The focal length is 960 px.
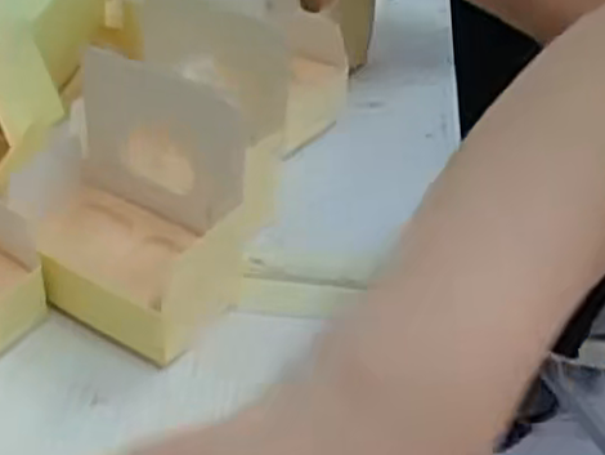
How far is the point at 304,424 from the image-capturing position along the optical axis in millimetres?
253

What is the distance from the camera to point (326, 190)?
534mm

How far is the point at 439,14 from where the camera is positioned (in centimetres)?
70.1

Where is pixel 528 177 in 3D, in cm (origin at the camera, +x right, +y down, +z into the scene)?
(6.7, -1.5, 30.3)

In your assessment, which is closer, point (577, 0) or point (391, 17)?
point (577, 0)

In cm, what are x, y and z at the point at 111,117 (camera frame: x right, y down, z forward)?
(-9.2, -5.3, 45.7)

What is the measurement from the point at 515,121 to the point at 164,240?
18.9 centimetres

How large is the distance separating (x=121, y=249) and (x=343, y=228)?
125 millimetres

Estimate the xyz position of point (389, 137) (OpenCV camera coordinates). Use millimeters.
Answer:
(50, -53, 577)

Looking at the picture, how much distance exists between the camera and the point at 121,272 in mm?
430

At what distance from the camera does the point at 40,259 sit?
426mm

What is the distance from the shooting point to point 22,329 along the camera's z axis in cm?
42.2

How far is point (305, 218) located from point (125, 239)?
0.11m

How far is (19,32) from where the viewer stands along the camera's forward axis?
50.3 centimetres

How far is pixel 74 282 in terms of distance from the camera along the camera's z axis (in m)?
0.43

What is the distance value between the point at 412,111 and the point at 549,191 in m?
0.30

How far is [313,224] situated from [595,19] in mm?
191

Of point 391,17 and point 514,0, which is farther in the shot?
point 391,17

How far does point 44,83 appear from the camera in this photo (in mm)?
515

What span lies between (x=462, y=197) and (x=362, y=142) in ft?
0.88
